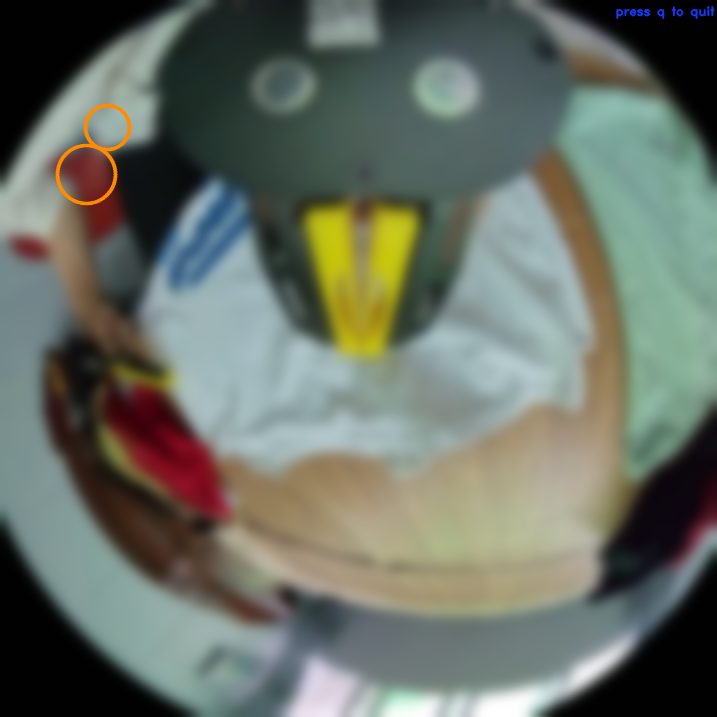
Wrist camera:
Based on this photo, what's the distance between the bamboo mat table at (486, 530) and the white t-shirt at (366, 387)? 36.4cm
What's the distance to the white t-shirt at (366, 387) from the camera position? 23.9cm
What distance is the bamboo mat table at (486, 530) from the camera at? 29.9cm
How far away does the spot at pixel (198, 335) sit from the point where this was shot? 32.6cm
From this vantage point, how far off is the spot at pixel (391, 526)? 37.6cm
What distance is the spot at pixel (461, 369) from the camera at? 19.0cm
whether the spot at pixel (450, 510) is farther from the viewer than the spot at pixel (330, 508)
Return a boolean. False
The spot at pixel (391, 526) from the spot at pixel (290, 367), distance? 36.6cm
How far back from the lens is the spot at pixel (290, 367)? 27.9cm
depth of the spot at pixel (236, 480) 57.7cm
